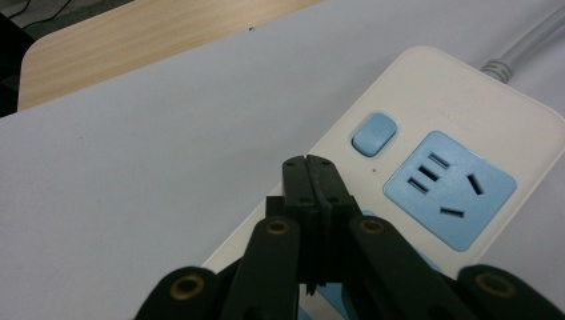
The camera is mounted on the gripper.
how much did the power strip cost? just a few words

can't tell from the photo

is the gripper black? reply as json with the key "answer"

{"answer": "yes"}

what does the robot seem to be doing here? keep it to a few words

maybe pressing a power strip's switch

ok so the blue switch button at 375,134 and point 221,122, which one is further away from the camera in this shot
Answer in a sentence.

Point 221,122 is further.

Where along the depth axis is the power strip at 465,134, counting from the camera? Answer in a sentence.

I'd estimate 11.0 cm.

